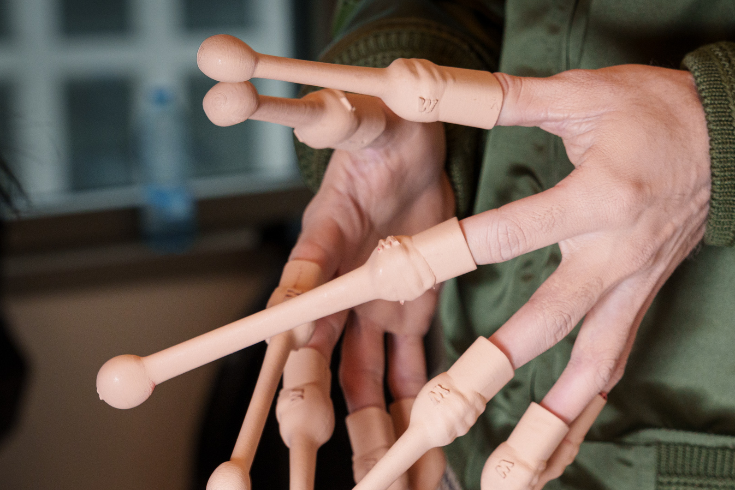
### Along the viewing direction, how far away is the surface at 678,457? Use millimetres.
615 mm

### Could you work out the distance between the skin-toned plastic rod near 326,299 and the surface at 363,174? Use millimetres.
124 mm

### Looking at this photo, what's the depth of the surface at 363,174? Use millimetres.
548 mm

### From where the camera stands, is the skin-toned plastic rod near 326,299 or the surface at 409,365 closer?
the skin-toned plastic rod near 326,299

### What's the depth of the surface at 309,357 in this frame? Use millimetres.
496 mm

